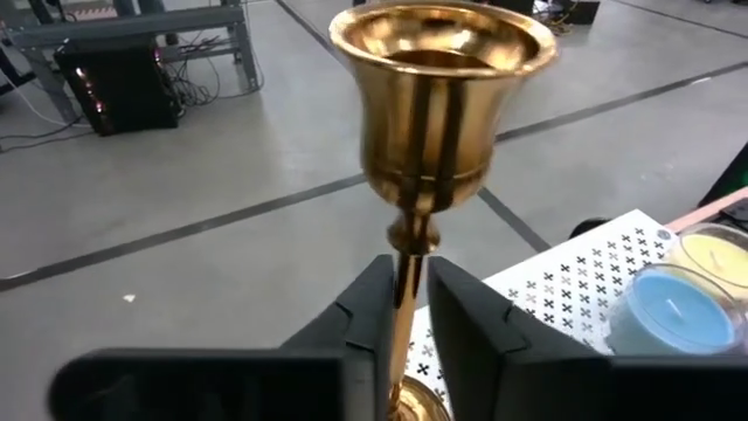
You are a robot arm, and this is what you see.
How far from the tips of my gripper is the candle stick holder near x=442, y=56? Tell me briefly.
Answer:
approx 6.0 cm
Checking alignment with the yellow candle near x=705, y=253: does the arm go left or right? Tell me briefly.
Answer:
The yellow candle near x=705, y=253? right.
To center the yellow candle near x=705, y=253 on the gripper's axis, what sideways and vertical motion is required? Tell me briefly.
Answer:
Go 18.7 cm to the right and 4.3 cm down.
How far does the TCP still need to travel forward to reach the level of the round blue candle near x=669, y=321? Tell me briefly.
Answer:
Something like 6.9 cm.
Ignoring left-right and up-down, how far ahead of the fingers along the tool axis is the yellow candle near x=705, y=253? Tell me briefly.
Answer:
Looks like 10.8 cm.
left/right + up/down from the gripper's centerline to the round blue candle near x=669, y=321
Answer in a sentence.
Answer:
Move the gripper 14.2 cm to the right and 6.3 cm down.
